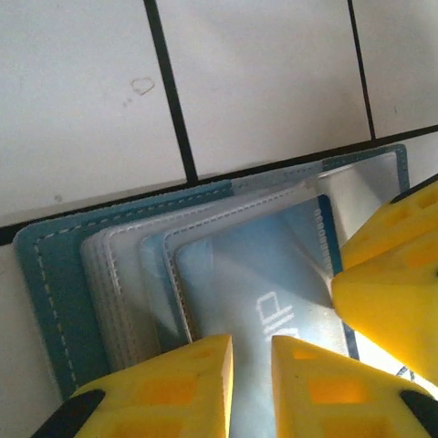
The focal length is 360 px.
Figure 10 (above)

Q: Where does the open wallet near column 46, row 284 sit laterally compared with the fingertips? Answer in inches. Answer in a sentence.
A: The off-center distance of the open wallet near column 46, row 284 from the gripper centerline is 1.7 inches left.
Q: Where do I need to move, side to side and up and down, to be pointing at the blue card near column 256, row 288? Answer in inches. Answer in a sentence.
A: Centering the claw on the blue card near column 256, row 288 means moving it 0.1 inches right and 0.4 inches up.
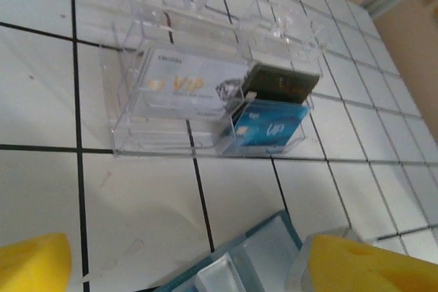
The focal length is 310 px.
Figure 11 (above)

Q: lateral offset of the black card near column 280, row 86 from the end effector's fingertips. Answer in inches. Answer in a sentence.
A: Measured sideways from the fingers, the position of the black card near column 280, row 86 is 3.3 inches right.
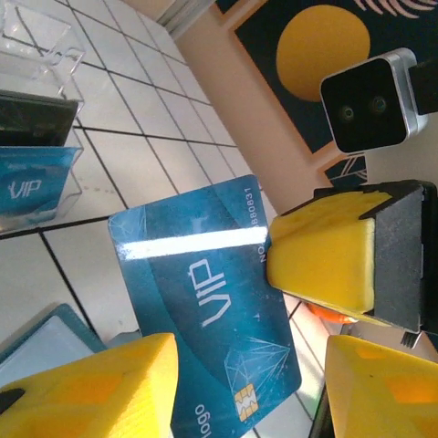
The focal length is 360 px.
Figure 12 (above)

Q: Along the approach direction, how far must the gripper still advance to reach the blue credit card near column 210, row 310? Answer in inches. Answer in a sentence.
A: The gripper's remaining advance to be level with the blue credit card near column 210, row 310 is 0.9 inches.
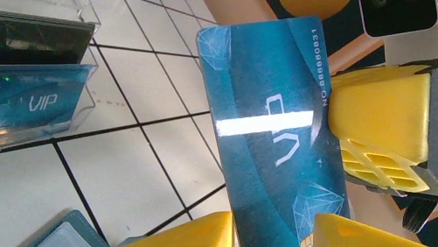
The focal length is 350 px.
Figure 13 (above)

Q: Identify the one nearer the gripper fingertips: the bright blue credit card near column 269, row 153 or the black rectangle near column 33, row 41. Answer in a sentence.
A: Of the bright blue credit card near column 269, row 153 and the black rectangle near column 33, row 41, the manipulator's fingertips sit nearer to the bright blue credit card.
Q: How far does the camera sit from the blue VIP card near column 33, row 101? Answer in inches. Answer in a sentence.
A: The blue VIP card near column 33, row 101 lies at roughly 9.1 inches from the camera.
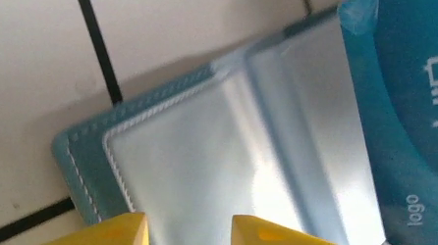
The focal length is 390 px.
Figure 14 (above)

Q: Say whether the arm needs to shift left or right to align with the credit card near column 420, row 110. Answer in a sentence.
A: The side of the gripper that the credit card near column 420, row 110 is on is the right.
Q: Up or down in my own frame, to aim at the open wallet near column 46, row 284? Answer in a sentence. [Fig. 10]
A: To face the open wallet near column 46, row 284 head-on, the arm should shift in its camera frame up.
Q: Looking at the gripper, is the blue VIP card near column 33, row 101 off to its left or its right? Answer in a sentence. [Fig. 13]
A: The blue VIP card near column 33, row 101 lies to the gripper's left.
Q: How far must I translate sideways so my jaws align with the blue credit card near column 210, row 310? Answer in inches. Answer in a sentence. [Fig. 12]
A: To be in line with the blue credit card near column 210, row 310, the fingertips should slide 0.5 inches left.
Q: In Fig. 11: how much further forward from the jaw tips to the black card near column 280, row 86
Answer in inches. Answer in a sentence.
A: Projected onto the approach axis, the distance from the fingertips to the black card near column 280, row 86 comes to 8.0 inches.
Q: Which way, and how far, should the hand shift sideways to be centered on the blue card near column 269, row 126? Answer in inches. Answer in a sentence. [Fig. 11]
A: The lateral offset of the blue card near column 269, row 126 from the gripper fingertips is 3.0 inches right.
